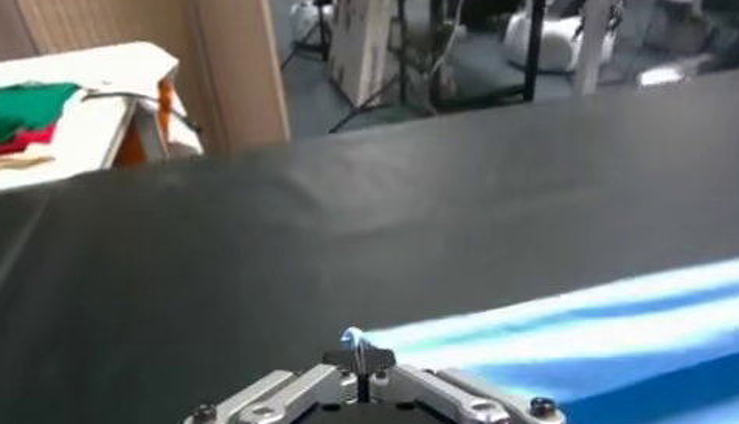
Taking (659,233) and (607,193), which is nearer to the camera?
(659,233)

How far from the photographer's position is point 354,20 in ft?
8.526

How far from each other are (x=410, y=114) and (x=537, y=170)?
2089mm

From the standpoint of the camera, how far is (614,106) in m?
0.573

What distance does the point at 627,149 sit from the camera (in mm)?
495

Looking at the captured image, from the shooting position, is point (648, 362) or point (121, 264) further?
point (121, 264)

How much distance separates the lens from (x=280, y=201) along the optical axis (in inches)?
18.10

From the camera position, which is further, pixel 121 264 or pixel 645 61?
pixel 645 61

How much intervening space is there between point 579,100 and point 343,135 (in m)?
0.270

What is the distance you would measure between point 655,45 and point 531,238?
10.792ft

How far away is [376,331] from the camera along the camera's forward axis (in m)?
0.325

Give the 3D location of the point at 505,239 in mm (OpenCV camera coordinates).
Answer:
(103, 22, 396)

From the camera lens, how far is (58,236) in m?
0.434

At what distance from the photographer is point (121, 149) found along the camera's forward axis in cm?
105.0

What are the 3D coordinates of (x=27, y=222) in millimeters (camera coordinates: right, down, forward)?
(-322, 10, 456)

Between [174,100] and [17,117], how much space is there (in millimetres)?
555

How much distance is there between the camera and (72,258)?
40.7cm

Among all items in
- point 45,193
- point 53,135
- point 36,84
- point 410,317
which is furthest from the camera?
point 36,84

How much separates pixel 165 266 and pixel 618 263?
33.7 cm

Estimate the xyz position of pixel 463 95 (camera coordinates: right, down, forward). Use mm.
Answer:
(489, -609, 2748)

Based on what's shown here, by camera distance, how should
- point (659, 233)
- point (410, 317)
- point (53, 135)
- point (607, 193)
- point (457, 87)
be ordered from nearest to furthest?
1. point (410, 317)
2. point (659, 233)
3. point (607, 193)
4. point (53, 135)
5. point (457, 87)

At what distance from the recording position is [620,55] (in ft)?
10.111

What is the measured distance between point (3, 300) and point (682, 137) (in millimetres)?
612
